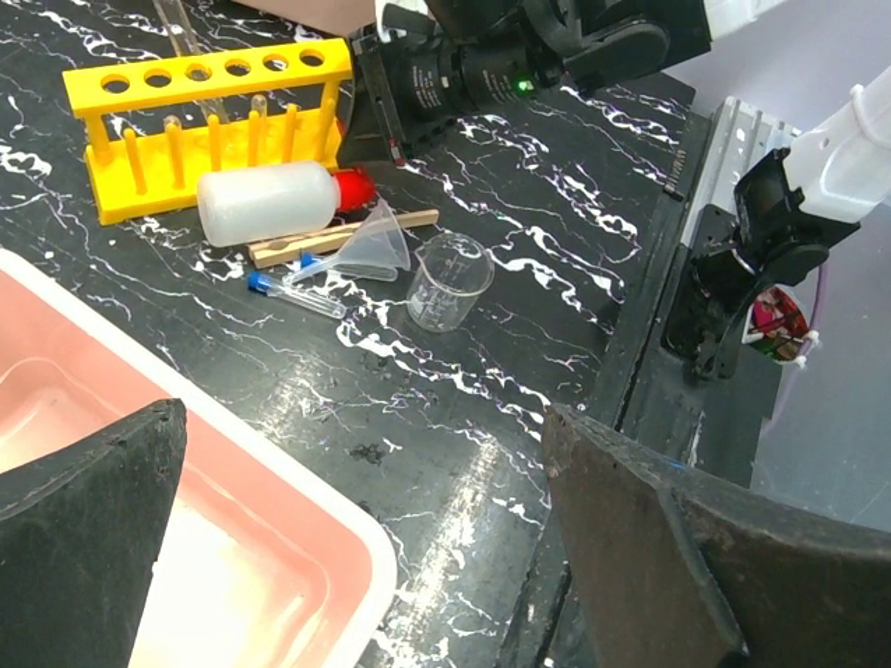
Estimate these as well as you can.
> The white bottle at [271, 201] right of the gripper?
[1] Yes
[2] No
2
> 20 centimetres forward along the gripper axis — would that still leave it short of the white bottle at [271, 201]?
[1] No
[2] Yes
2
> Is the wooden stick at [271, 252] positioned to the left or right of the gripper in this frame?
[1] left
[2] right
1
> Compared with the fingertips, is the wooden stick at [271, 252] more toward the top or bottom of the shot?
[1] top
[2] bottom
1
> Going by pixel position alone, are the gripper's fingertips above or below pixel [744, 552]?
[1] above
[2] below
1
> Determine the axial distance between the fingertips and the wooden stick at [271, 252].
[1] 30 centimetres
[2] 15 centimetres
1
